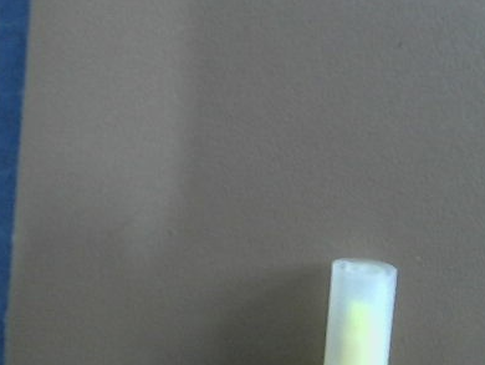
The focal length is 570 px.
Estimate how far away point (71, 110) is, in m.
0.14
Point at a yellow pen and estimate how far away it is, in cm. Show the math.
Pixel: (356, 356)
Opposite edges: (324, 356), (388, 362)
Apparent size = √((388 − 324)² + (362 − 356)²) = 64 px
Real size ≈ 1.6 cm
Distance from the camera = focal length × real size / apparent size = 570 × 1.6 / 64 = 14.2 cm
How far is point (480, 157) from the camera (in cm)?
14.5
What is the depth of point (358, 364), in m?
0.14
